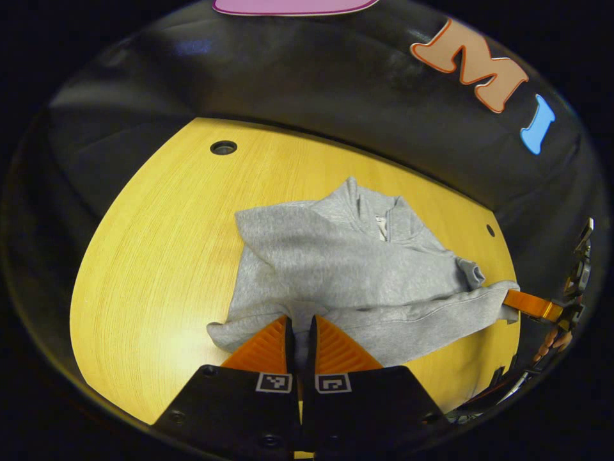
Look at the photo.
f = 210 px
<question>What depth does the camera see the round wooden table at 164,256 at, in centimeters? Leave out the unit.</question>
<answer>21.7</answer>
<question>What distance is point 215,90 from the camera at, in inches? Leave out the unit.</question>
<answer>11.1</answer>
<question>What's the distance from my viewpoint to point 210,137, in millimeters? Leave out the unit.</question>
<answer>360</answer>
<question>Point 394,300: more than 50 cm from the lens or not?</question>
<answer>No.</answer>
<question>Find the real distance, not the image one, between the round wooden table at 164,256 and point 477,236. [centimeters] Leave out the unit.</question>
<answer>70.1</answer>
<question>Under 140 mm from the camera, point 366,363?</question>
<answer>Yes.</answer>
